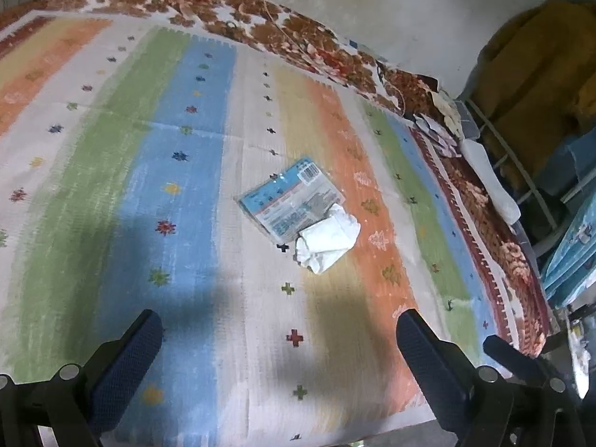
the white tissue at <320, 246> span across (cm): 6
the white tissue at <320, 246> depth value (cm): 38
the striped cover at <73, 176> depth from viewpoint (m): 0.28
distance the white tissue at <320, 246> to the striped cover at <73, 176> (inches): 13
